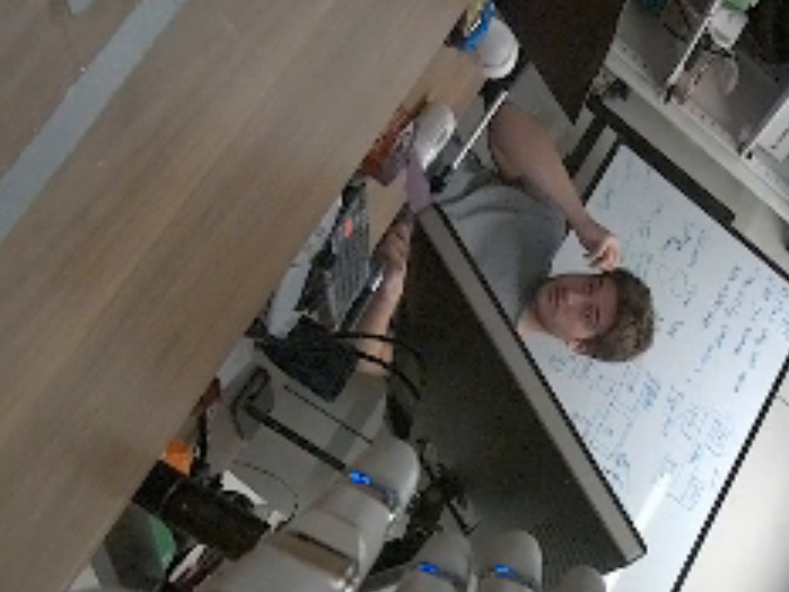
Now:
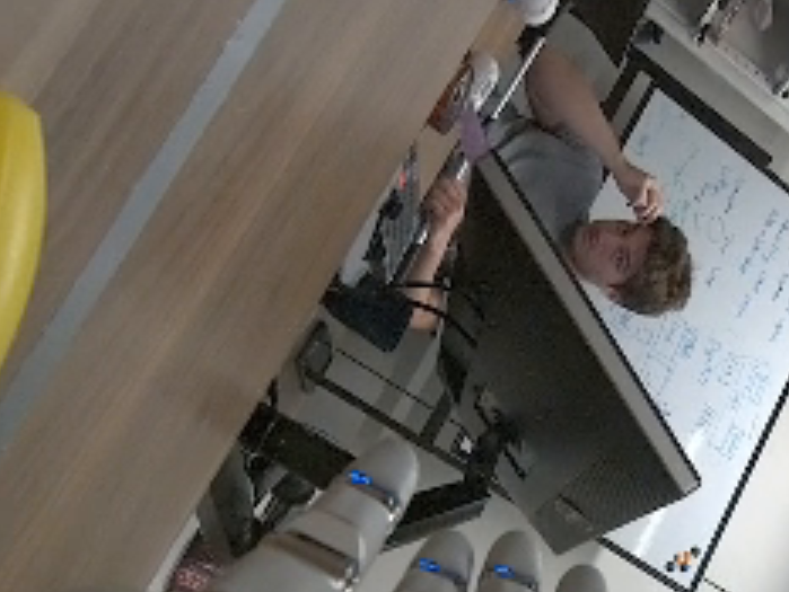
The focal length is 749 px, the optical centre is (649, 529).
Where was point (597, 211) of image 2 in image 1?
[560, 265]
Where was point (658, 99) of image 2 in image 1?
[624, 155]
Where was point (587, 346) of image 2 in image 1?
[527, 401]
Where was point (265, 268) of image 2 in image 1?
[150, 329]
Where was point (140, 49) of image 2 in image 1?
out of view
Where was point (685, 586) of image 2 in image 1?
out of view
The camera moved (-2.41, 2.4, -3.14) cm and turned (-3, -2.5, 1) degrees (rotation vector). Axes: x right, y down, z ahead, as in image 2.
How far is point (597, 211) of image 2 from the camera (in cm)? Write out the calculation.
Same point in image 1: (560, 265)
Lens distortion: small, but non-square pixels can throw off triangulation
Estimated depth ≈ 181.7 cm
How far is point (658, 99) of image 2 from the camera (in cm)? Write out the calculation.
Same point in image 1: (624, 155)
Lens distortion: small, but non-square pixels can throw off triangulation
Estimated depth ≈ 223.6 cm
